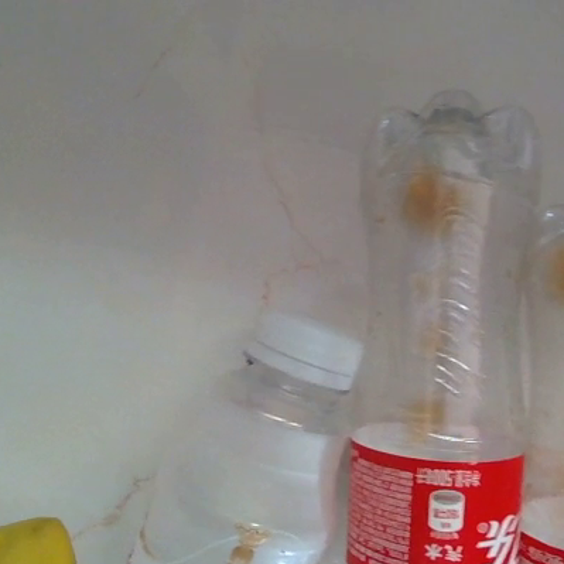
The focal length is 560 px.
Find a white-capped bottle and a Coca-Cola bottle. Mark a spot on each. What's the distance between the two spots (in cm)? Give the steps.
White-capped bottle: pixel (233, 540), depth ≈ 17.4 cm
Coca-Cola bottle: pixel (450, 170), depth ≈ 18.2 cm
Gap in the image plane ≈ 13.7 cm
Depth gap = 18.2 - 17.4 = 0.8 cm
Straight-line distance = sqrt(gap in the image plane^2 + depth gap^2) = sqrt(13.7^2 + 0.8^2) = 13.7 cm
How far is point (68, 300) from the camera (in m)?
0.235
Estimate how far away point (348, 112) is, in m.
0.228
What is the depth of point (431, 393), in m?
0.180
